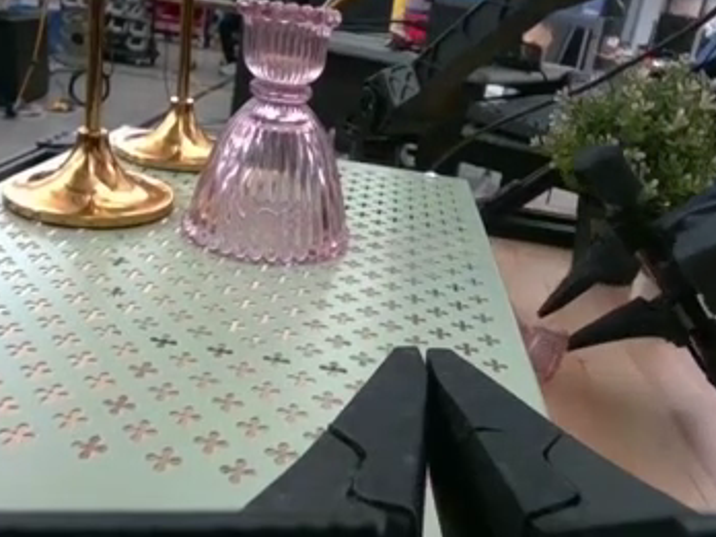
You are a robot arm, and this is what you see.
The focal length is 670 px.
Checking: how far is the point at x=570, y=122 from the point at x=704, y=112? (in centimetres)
10.3 centimetres

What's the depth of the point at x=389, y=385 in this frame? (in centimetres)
9.0 centimetres

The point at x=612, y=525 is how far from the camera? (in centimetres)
4.5 centimetres

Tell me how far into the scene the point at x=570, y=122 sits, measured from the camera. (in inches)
22.1 inches

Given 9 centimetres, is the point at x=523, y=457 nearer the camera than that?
yes

